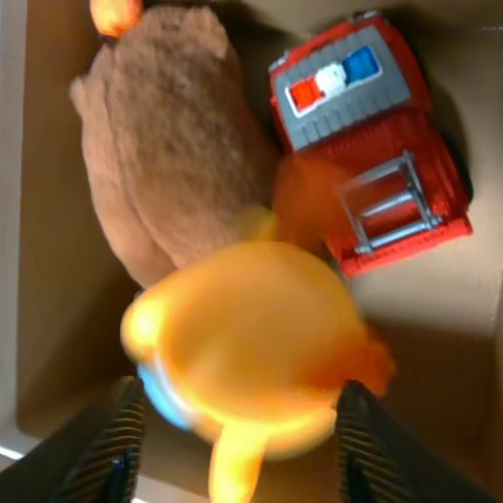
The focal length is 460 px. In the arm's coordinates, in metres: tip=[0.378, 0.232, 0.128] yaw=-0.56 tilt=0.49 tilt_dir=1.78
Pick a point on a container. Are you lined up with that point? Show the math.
Container: pixel (492, 309)
Spot straight below the gripper: (261, 384)
Gap right in the picture: about 0.069 m
Gap up in the picture: about 0.002 m
Picture right, in the arm's axes = (cos(yaw), sin(yaw)) = (cos(-0.56), sin(-0.56)) = (0.847, -0.531)
Picture up, in the arm's axes = (-sin(yaw), cos(yaw)) = (0.531, 0.847)
Move = gap right * picture right + gap up * picture up = 0.069 * (0.847, -0.531) + 0.002 * (0.531, 0.847) = (0.060, -0.035) m
New position = tip + move = (0.378, 0.232) + (0.060, -0.035) = (0.438, 0.197) m
Distance to move = sqrt(0.060^2 + (-0.035)^2) = 0.069 m
Lined up (within 0.02 m)? 0.069 >= 0.02, so no
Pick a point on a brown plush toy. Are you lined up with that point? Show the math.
Brown plush toy: pixel (180, 154)
Spot straight below the gripper: (261, 384)
Gap right in the picture: about -0.036 m
Gap up in the picture: about 0.061 m
Picture right, in the arm's axes = (cos(yaw), sin(yaw)) = (cos(-0.56), sin(-0.56)) = (0.847, -0.531)
Picture up, in the arm's axes = (-sin(yaw), cos(yaw)) = (0.531, 0.847)
Move = gap right * picture right + gap up * picture up = -0.036 * (0.847, -0.531) + 0.061 * (0.531, 0.847) = (0.002, 0.071) m
New position = tip + move = (0.378, 0.232) + (0.002, 0.071) = (0.380, 0.303) m
Distance to move = sqrt(0.002^2 + 0.071^2) = 0.071 m
Lined up (within 0.02 m)? 0.071 >= 0.02, so no
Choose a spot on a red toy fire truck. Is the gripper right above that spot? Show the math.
Red toy fire truck: pixel (352, 99)
Spot straight below the gripper: (261, 384)
Gap right in the picture: about 0.015 m
Gap up in the picture: about 0.078 m
Picture right, in the arm's axes = (cos(yaw), sin(yaw)) = (cos(-0.56), sin(-0.56)) = (0.847, -0.531)
Picture up, in the arm's axes = (-sin(yaw), cos(yaw)) = (0.531, 0.847)
Move = gap right * picture right + gap up * picture up = 0.015 * (0.847, -0.531) + 0.078 * (0.531, 0.847) = (0.054, 0.058) m
New position = tip + move = (0.378, 0.232) + (0.054, 0.058) = (0.432, 0.290) m
Distance to move = sqrt(0.054^2 + 0.058^2) = 0.079 m
Lined up (within 0.02 m)? 0.079 >= 0.02, so no
